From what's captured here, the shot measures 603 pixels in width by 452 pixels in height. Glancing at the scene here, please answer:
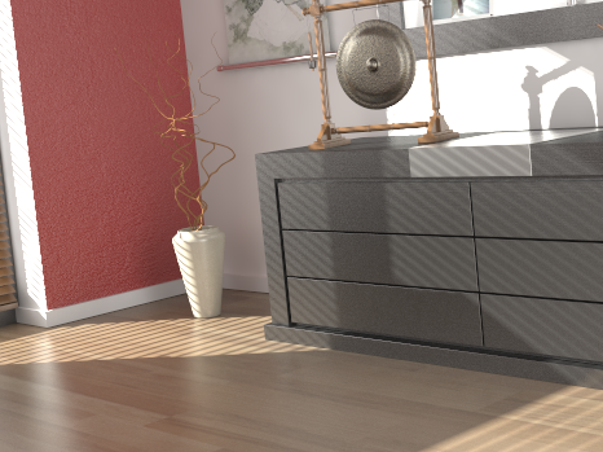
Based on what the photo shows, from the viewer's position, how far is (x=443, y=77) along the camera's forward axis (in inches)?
149

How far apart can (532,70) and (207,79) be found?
1.57m

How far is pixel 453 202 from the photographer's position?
3.13m

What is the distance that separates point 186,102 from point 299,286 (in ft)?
4.62

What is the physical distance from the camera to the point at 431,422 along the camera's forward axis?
273cm

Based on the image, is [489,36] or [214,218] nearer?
[489,36]

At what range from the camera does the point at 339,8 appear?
358cm

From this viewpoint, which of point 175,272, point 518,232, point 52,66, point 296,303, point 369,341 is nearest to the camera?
point 518,232

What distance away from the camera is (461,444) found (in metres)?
2.56

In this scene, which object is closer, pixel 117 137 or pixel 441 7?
pixel 441 7

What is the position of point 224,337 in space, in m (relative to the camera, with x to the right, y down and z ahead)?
(-0.26, 0.37, 3.85)

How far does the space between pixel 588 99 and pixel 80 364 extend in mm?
1766

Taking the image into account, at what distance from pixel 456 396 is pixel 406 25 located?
1.47m

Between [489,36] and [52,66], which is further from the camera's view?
[52,66]

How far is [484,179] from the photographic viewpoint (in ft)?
10.1

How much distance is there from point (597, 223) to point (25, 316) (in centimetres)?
241

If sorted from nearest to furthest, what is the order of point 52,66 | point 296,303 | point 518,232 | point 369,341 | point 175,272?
point 518,232
point 369,341
point 296,303
point 52,66
point 175,272

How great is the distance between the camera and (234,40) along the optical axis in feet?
14.7

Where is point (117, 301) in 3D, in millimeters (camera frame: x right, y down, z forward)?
(-728, 296, 4510)

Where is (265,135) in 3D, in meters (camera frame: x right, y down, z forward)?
(-0.14, -0.35, 4.46)

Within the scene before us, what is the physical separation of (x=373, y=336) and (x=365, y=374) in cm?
26

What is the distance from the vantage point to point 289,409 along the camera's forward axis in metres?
2.94

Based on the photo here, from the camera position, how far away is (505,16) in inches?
140
